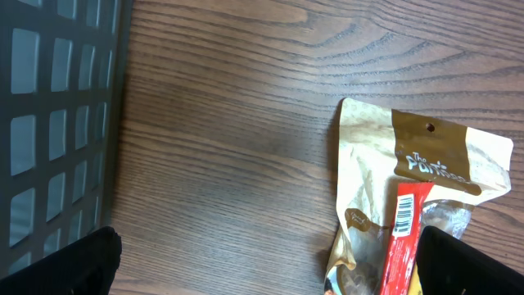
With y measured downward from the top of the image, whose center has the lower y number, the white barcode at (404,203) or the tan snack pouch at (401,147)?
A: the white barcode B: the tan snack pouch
B: the tan snack pouch
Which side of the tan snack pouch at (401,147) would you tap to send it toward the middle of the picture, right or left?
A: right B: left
A: right
